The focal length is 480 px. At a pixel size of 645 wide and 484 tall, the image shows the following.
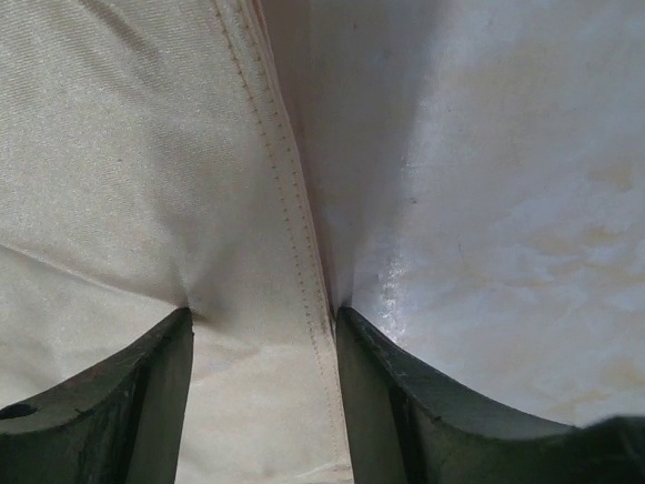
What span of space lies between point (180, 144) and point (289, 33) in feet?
0.12

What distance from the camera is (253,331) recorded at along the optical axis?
15.2 centimetres

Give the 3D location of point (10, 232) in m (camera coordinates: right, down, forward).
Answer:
(-0.084, -0.003, 0.122)

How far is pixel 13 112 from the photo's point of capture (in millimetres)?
102

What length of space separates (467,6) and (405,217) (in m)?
0.05

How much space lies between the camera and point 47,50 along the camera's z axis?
3.71 inches

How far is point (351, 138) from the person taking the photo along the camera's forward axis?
0.11m

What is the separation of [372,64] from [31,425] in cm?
8.8

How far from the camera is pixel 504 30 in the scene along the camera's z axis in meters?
0.10

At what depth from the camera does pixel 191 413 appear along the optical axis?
18.3cm

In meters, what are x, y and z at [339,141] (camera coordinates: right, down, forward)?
(0.004, -0.023, 0.112)

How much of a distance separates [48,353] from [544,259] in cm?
15.9

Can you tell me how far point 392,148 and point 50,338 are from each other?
0.410 ft

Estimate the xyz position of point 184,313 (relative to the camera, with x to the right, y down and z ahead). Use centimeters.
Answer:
(-3.9, 2.0, 13.1)

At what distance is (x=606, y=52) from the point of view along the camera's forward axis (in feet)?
0.33

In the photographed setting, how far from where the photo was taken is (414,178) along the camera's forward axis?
119mm

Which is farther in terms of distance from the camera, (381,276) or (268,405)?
(268,405)

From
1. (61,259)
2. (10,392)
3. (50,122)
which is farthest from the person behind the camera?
(10,392)

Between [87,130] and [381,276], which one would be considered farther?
[381,276]

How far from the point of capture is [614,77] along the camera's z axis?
0.346ft

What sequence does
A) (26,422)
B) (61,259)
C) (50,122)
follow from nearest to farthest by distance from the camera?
1. (26,422)
2. (50,122)
3. (61,259)

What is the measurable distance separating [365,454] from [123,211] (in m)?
0.08
